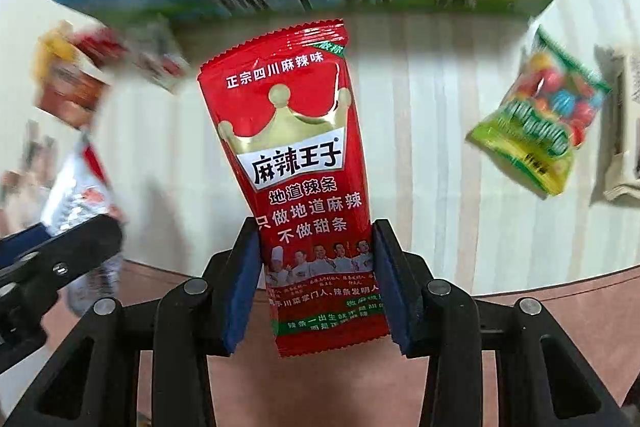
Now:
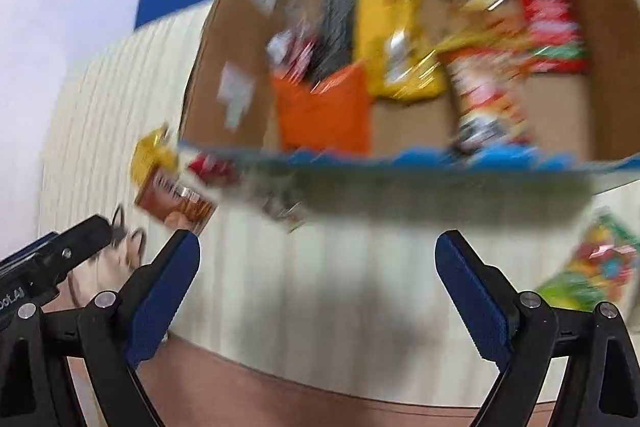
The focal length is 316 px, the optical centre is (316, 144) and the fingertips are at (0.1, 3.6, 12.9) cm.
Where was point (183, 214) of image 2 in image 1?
[79, 102]
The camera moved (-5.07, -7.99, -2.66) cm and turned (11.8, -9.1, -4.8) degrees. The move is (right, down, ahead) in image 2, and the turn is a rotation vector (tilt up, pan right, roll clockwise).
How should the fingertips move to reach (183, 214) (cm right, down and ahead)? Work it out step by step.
In image 1: (79, 102)
Lens distortion: too large to triangulate
Depth by eye ≈ 32.2 cm
Right of the camera ≈ -14.7 cm
Down from the camera ≈ 7.7 cm
From the fingertips = (right, down, depth) − fingertips = (-14.7, 7.7, 32.2) − (0.1, 3.6, 12.9) = (-14.8, 4.1, 19.3) cm
If I closed now, would that point be between the fingertips? no
